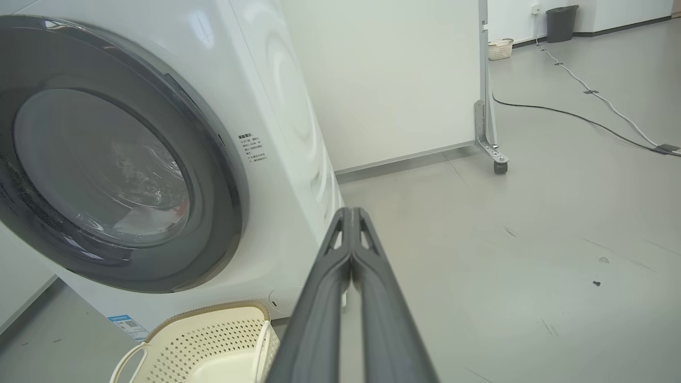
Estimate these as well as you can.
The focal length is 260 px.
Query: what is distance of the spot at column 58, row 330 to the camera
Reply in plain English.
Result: The estimated depth of the spot at column 58, row 330 from the camera is 883 mm.
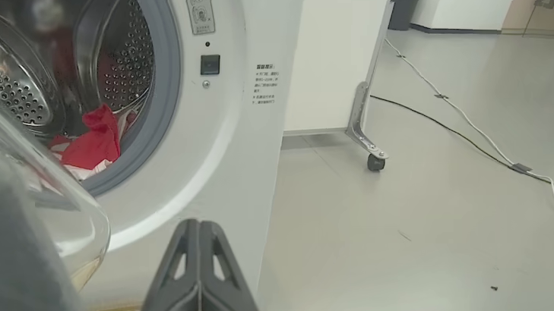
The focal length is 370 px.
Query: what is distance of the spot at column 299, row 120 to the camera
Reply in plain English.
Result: The estimated depth of the spot at column 299, row 120 from the camera is 1280 mm.
